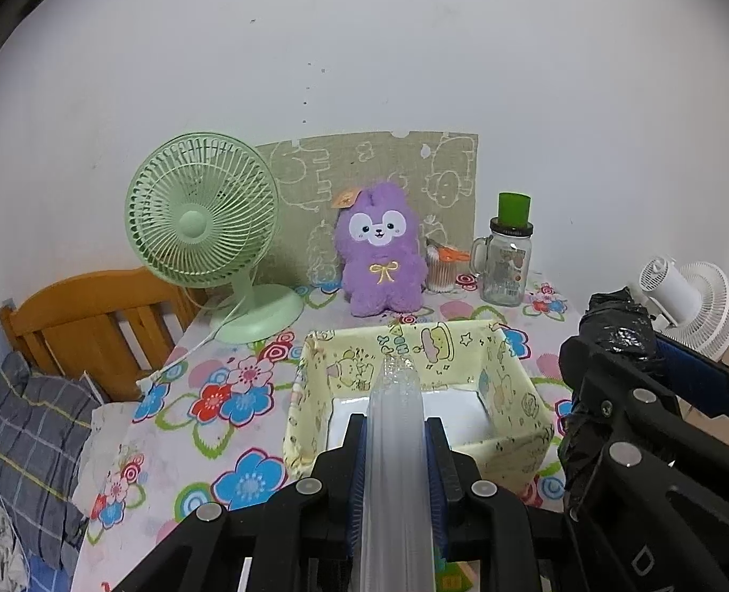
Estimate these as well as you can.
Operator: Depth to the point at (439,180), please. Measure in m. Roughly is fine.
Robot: Around 0.57 meters.
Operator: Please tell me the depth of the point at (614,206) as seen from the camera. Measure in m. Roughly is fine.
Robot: Around 0.57 meters.
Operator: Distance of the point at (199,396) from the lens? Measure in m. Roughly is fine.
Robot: Around 0.39 meters.
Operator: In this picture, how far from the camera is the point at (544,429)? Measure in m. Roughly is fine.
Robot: Around 0.19 meters.
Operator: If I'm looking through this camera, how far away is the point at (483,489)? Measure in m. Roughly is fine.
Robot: Around 0.06 meters.
